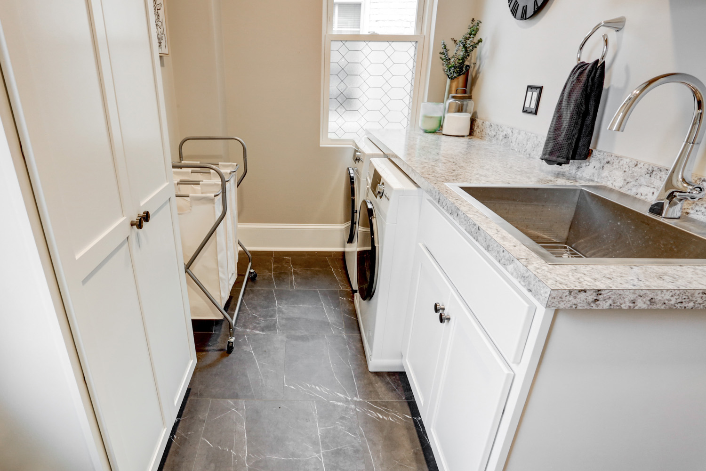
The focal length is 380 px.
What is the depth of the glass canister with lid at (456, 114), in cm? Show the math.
Edge pixels: (461, 88), (456, 135)
True span ≈ 30.5 cm
Apparent span = √((461 - 456)² + (135 - 88)²) = 47 px
Distance from the camera = focal length · true span / apparent span = 380 · 30.5 / 47 = 246.6 cm
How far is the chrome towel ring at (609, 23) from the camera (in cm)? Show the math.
Edge pixels: (577, 62), (624, 17)
True span ≈ 23.3 cm
Apparent span = √((624 - 577)² + (62 - 17)²) = 65 px
Distance from the camera = focal length · true span / apparent span = 380 · 23.3 / 65 = 136.2 cm
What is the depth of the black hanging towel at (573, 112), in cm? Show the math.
Edge pixels: (590, 62), (561, 165)
True span ≈ 39.7 cm
Apparent span = √((590 - 561)² + (165 - 62)²) = 107 px
Distance from the camera = focal length · true span / apparent span = 380 · 39.7 / 107 = 141.0 cm
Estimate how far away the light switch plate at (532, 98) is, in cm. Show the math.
Edge pixels: (535, 85), (529, 113)
True span ≈ 13.8 cm
Apparent span = √((535 - 529)² + (113 - 85)²) = 29 px
Distance from the camera = focal length · true span / apparent span = 380 · 13.8 / 29 = 180.8 cm
